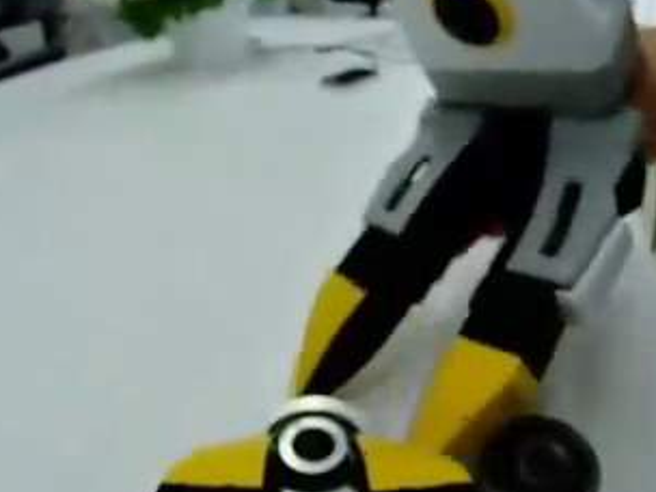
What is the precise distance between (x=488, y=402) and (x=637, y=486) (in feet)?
0.274

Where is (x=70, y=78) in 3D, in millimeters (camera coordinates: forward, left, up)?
(748, 500, 322)

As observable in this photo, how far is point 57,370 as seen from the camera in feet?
0.540

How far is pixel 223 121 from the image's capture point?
447 millimetres

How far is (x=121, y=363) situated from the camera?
17.2cm

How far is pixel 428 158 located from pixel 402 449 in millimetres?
106

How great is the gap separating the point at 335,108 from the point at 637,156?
0.404 m

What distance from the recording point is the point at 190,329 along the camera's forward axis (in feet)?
0.634

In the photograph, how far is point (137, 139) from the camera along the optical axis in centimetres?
41.1

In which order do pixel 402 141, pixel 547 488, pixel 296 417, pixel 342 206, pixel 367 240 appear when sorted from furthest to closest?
pixel 402 141
pixel 342 206
pixel 367 240
pixel 296 417
pixel 547 488

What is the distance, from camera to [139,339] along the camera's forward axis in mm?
185

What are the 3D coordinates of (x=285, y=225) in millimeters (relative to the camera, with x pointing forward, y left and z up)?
(271, 25, 12)

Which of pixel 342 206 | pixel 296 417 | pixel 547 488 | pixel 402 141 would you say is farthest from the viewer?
pixel 402 141

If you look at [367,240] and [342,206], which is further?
[342,206]

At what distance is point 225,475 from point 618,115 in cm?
14.9

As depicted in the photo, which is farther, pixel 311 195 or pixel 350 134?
pixel 350 134

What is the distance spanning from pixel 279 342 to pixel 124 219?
151 millimetres

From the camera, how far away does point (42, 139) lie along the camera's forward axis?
0.430m

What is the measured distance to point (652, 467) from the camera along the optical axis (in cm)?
12.5

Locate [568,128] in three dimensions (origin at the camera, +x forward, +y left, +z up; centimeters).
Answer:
(13.1, -7.8, 3.7)

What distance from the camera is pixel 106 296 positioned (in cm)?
20.9

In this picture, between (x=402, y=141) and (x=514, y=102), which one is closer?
(x=514, y=102)

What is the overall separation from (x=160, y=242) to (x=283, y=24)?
1.349 meters
